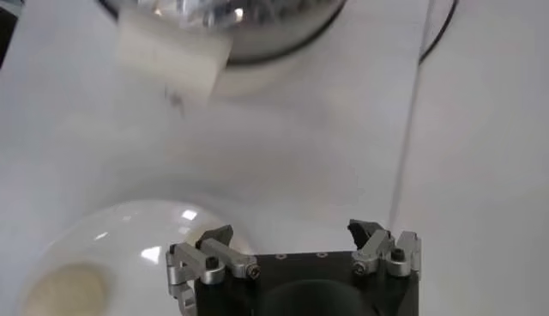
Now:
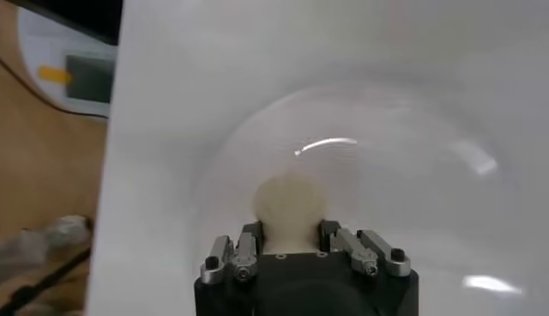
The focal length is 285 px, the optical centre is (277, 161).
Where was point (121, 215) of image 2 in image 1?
out of view
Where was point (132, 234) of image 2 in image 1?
out of view
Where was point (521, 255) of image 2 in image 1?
out of view
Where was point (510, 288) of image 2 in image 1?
out of view
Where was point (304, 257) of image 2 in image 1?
on the gripper
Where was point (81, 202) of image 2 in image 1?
out of view
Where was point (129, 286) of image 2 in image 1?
out of view
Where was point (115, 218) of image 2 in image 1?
out of view
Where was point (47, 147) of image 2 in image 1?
out of view
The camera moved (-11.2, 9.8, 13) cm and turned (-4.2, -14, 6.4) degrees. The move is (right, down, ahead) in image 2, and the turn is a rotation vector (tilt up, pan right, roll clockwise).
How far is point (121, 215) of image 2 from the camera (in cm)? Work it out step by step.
In image 1: out of view, so can't triangulate
Estimated depth ≈ 30.7 cm
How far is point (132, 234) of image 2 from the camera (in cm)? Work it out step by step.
In image 1: out of view, so can't triangulate
Estimated depth ≈ 30.7 cm
